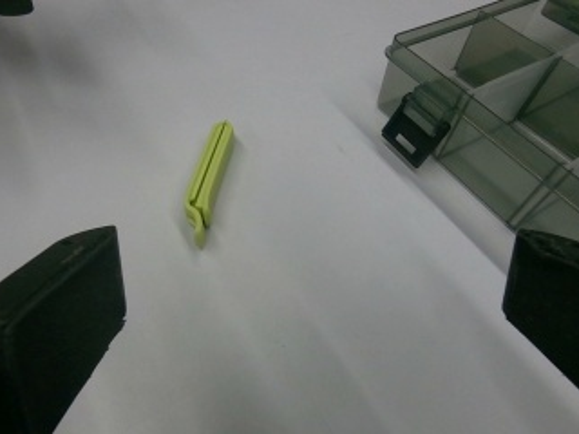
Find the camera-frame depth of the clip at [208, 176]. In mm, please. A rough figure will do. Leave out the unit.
172
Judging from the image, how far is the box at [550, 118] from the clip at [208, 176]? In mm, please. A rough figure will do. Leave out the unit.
176
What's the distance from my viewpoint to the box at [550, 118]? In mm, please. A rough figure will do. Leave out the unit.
205
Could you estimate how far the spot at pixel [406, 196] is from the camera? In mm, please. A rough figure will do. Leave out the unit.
188
